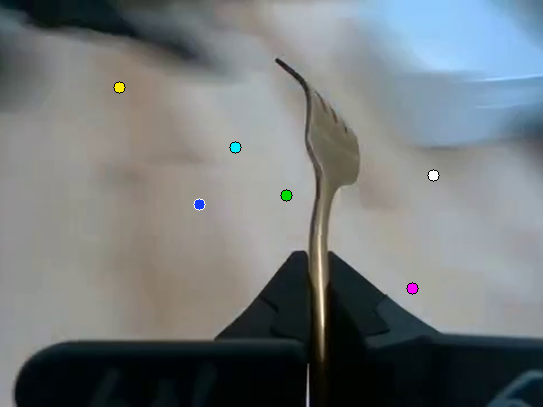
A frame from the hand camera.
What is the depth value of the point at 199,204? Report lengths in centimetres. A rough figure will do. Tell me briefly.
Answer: Roughly 28 centimetres.
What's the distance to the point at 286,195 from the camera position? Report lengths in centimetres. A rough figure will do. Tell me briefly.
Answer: It's roughly 29 centimetres from the lens.
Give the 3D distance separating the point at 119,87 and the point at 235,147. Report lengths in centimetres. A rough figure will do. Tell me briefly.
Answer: Estimated: 14 centimetres.
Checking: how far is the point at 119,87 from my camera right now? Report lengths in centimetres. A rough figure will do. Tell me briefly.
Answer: It's roughly 36 centimetres from the lens.
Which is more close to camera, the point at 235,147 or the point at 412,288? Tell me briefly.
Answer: It looks like the point at 412,288 is nearer.
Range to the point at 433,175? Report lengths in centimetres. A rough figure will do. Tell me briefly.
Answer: Close to 32 centimetres.
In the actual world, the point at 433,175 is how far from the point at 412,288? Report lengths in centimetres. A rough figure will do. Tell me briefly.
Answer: They're about 11 centimetres apart.
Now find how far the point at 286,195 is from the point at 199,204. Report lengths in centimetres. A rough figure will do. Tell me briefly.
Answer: Roughly 7 centimetres in a straight line.
